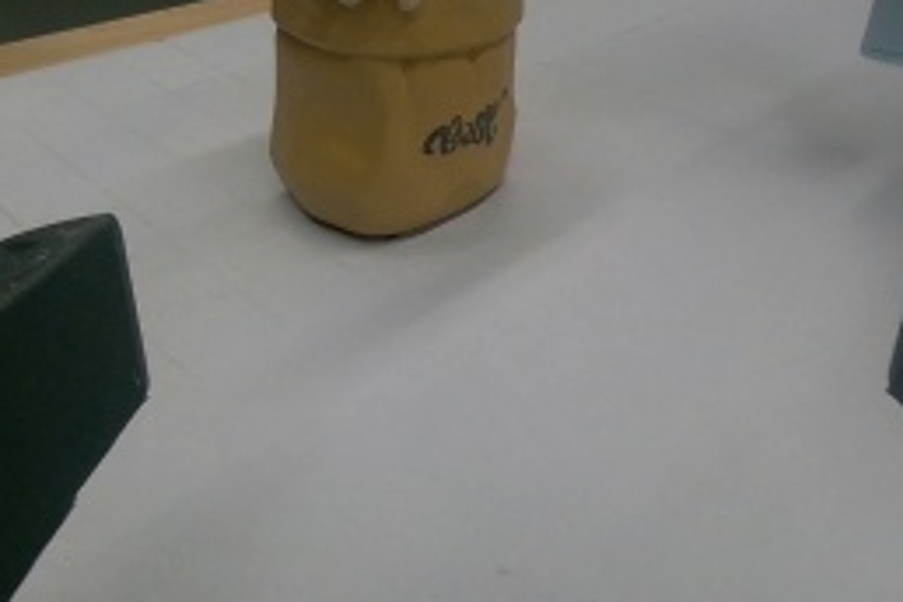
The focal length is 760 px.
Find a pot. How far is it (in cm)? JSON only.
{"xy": [393, 89], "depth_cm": 21.7}
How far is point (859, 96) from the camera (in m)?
0.366
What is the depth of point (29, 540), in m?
0.066
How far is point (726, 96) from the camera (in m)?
0.357
